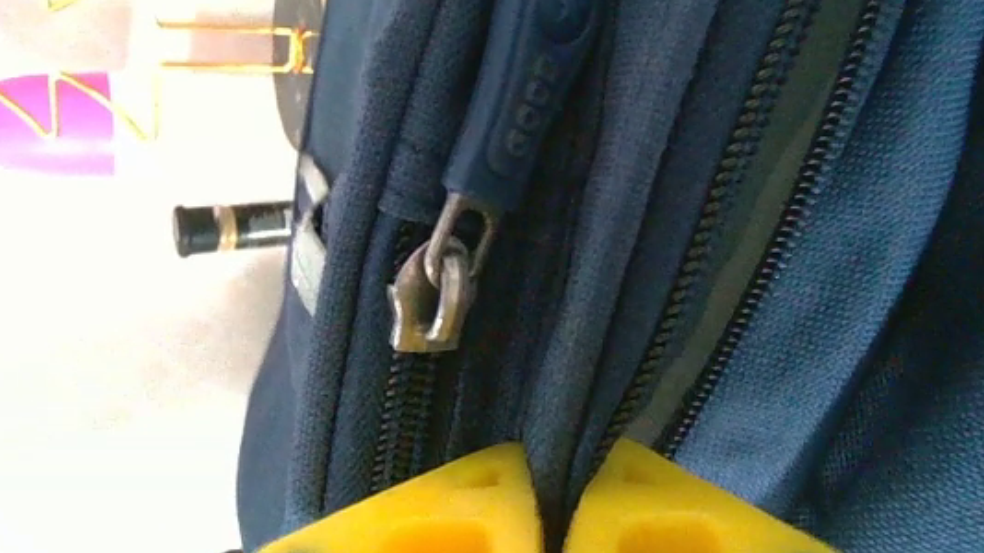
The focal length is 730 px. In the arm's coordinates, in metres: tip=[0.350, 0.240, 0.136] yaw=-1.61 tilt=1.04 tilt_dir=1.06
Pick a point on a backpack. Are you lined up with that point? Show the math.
Backpack: pixel (918, 306)
Spot straight below the gripper: (672, 449)
Offset right in the image ≈ 0.018 m
Offset up in the image ≈ 0.021 m
Image right, in the arm's axes = (cos(yaw), sin(yaw)) = (cos(-1.61), sin(-1.61)) = (-0.039, -0.999)
Image up, in the arm's axes = (-sin(yaw), cos(yaw)) = (0.999, -0.039)
Move = offset right × image right + offset up × image up = 0.018 × (-0.039, -0.999) + 0.021 × (0.999, -0.039) = (0.020, -0.019) m
Goal = tip + move = (0.350, 0.240) + (0.020, -0.019) = (0.370, 0.221) m
Length of the move = √(0.020² + (-0.019)²) = 0.028 m
Lined up (within 0.02 m)? 0.028 ≥ 0.02, so no
